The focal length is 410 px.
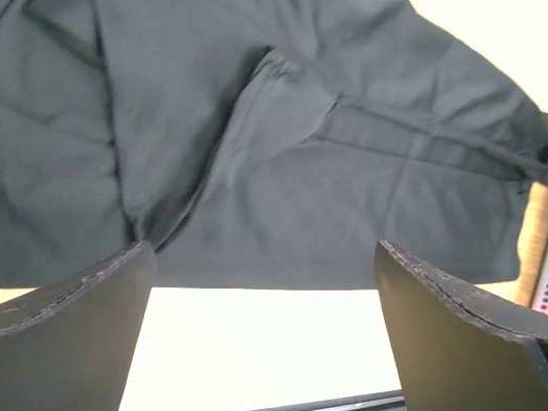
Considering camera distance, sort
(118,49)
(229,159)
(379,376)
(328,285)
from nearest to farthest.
1. (118,49)
2. (229,159)
3. (328,285)
4. (379,376)

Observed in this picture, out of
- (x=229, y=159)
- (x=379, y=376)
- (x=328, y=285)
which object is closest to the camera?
(x=229, y=159)

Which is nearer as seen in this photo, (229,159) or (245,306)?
(229,159)

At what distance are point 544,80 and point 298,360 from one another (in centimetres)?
42.1

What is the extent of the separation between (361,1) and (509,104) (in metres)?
0.239

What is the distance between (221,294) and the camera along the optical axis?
262 mm

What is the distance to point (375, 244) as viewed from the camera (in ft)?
1.121

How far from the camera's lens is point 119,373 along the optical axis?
12.0 cm

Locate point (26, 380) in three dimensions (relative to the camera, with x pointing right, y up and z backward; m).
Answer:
(-0.047, -0.033, -0.077)

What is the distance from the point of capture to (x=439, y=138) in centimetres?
36.5

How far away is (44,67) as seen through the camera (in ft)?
0.597

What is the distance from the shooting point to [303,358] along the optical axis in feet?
1.049

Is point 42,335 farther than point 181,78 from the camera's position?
No

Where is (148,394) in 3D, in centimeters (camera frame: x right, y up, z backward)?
(-7.6, -11.5, -24.6)

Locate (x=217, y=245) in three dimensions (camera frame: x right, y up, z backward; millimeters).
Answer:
(-35, -25, -253)

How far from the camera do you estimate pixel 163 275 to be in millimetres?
236

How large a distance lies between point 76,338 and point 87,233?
12.4 centimetres

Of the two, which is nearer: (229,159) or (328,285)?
(229,159)

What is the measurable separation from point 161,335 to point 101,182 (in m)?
0.099

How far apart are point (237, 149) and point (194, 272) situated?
7.9 cm

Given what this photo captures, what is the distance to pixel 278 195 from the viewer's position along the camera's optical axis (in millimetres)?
272

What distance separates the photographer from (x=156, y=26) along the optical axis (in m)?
0.206

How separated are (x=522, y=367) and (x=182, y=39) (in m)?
0.209
